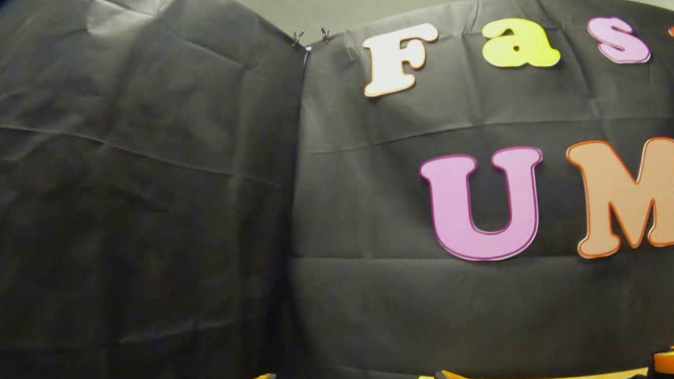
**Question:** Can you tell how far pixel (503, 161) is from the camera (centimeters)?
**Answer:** Around 68.1 cm.

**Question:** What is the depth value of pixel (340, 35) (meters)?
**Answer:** Around 1.163 m.

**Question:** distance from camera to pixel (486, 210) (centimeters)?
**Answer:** Around 68.1 cm.

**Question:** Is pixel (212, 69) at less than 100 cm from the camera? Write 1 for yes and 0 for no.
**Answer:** 1

